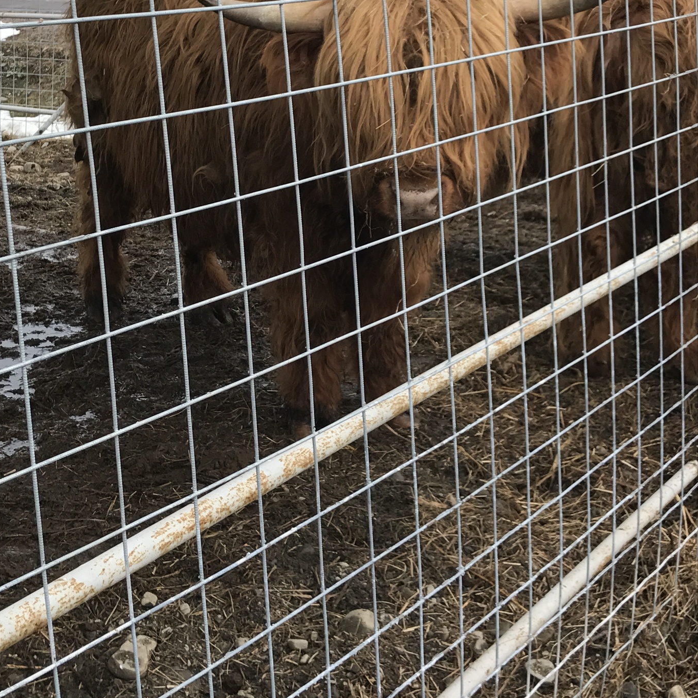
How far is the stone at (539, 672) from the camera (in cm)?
226.2
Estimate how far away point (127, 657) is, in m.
2.29
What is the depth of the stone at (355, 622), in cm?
239.8
